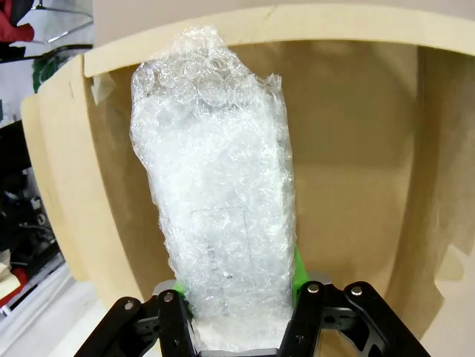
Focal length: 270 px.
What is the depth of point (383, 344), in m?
0.07
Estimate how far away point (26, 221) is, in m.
1.65
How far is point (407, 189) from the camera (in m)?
0.17
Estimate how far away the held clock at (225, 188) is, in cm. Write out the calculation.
Real size ≈ 5.3 cm
Edges: (152, 199), (293, 179)
Size in the image = √((293 - 152)² + (199 - 179)²) = 142 px
Distance = focal length · real size / size in the image = 270 · 5.3 / 142 = 10.1 cm
